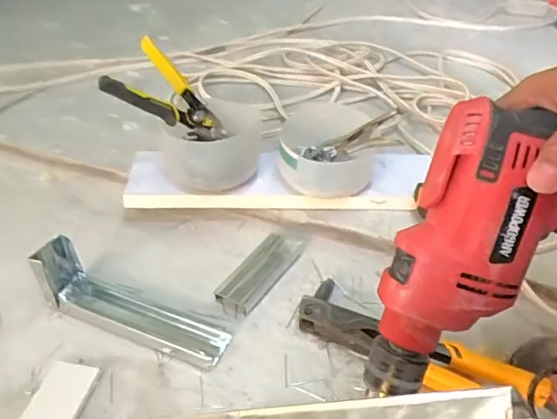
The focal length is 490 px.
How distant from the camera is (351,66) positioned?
104.6 centimetres

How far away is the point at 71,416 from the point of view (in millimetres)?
504

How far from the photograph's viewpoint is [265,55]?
3.512 feet

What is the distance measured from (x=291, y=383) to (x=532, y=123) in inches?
14.75

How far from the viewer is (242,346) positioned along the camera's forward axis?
1.899 feet

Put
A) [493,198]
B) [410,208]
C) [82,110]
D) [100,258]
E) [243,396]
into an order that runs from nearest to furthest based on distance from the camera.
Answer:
[493,198], [243,396], [100,258], [410,208], [82,110]

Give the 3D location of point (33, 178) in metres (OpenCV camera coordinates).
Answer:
(-0.396, -0.051, 0.785)

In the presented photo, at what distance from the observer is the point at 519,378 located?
0.515 m

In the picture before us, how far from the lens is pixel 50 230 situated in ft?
2.271

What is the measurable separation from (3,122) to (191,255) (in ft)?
1.383

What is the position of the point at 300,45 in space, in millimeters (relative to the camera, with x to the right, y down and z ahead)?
(51, -381, 1133)

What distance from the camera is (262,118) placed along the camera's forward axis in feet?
2.951

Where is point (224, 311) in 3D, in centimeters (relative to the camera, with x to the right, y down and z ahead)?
(-6.9, 12.9, 61.5)

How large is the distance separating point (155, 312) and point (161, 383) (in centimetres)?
9.5

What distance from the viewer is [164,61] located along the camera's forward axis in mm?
719

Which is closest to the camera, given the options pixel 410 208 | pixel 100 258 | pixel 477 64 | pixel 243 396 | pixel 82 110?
pixel 243 396

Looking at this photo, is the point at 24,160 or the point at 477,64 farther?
the point at 477,64

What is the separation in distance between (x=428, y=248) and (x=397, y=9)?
53.30 inches

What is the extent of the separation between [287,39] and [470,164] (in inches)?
37.18

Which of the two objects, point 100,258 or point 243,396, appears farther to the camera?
point 100,258

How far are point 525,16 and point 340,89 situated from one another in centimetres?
73.0

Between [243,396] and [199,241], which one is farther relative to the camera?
[199,241]

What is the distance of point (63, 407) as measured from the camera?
1.660ft
